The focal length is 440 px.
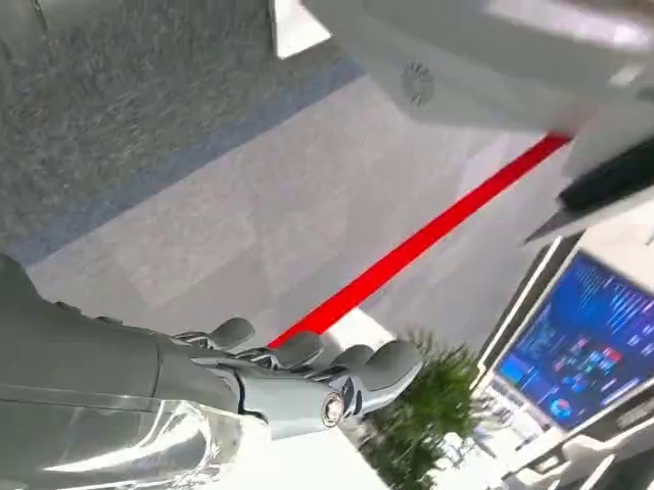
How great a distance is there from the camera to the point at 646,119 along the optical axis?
2.462 feet

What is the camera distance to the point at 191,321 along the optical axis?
1.90 meters

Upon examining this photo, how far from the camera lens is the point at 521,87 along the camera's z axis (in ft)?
2.89

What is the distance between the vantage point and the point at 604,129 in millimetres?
816

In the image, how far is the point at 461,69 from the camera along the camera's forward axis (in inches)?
37.97

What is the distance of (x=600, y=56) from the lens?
29.85 inches
